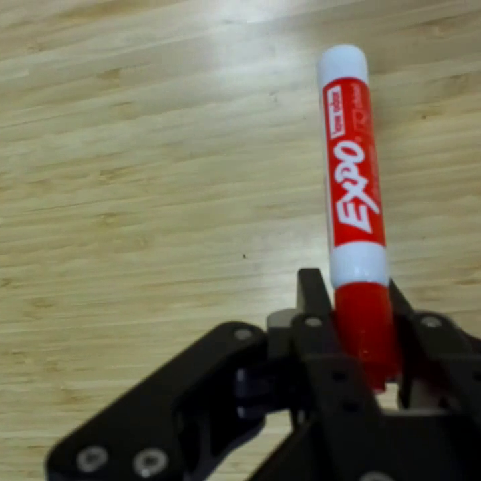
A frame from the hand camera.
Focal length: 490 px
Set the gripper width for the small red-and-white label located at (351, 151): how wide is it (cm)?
1.6 centimetres
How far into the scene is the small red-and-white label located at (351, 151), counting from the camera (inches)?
6.4 inches
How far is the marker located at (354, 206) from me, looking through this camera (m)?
0.155 metres
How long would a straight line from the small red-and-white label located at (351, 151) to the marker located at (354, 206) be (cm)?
2.1 centimetres
